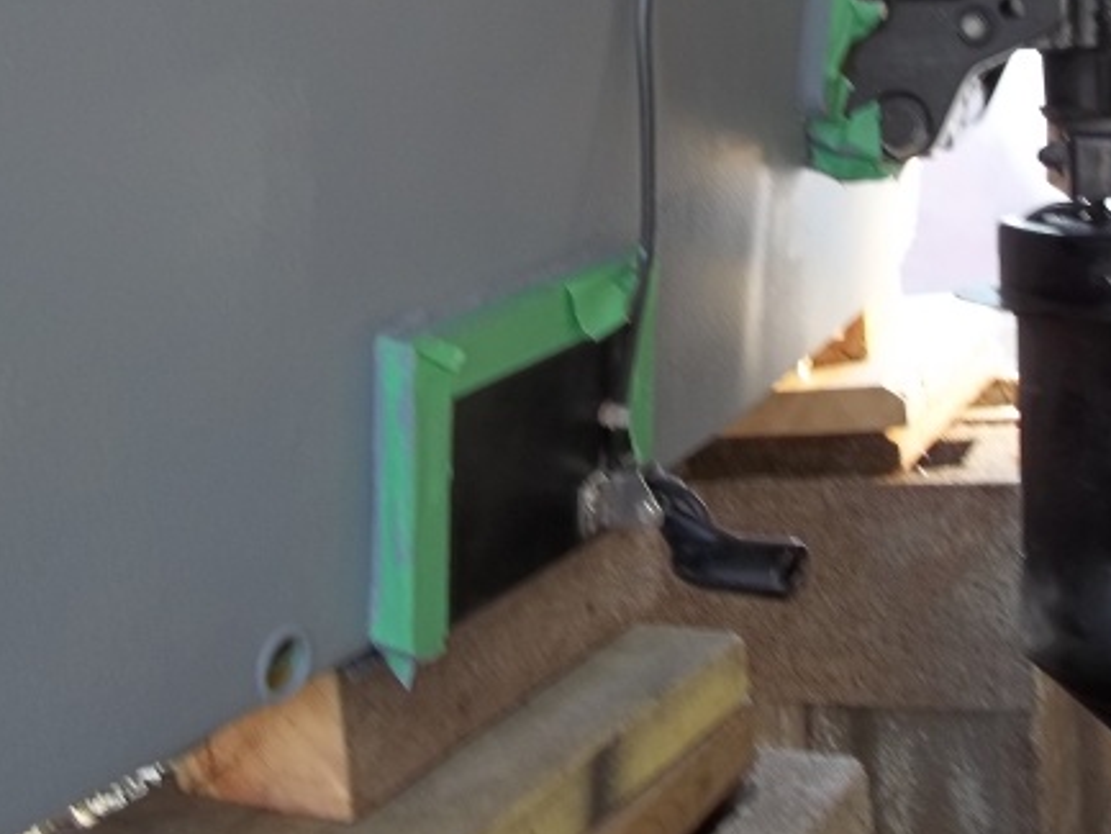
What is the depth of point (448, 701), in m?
1.220
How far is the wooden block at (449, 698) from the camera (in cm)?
126.5
